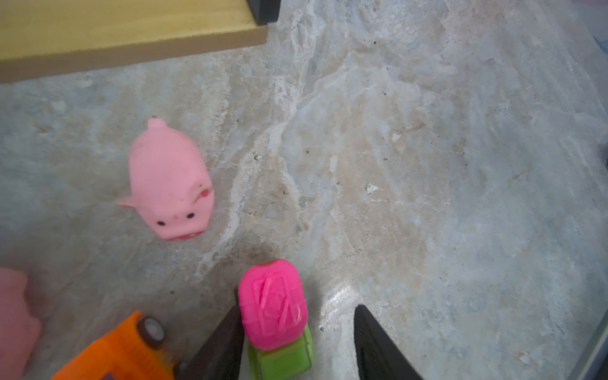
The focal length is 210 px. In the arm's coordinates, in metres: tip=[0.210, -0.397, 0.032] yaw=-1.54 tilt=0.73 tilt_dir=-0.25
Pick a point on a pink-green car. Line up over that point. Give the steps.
Pink-green car: at (273, 306)
Going straight down, the gripper lands at: (297, 317)
Offset right in the image ≈ -0.013 m
Offset up in the image ≈ 0.007 m
Image right, in the arm's axes = (cos(yaw), sin(yaw)) = (cos(-1.54), sin(-1.54)) = (0.031, -1.000)
Image up, in the arm's axes = (-sin(yaw), cos(yaw)) = (1.000, 0.031)
Move = offset right * image right + offset up * image up = -0.013 * (0.031, -1.000) + 0.007 * (1.000, 0.031) = (0.007, 0.013) m
New position = tip + move = (0.210, -0.397) + (0.007, 0.013) = (0.217, -0.384) m
Length of the move = sqrt(0.007^2 + 0.013^2) = 0.015 m
Already lined up (within 0.02 m)? 0.015 < 0.02, so yes
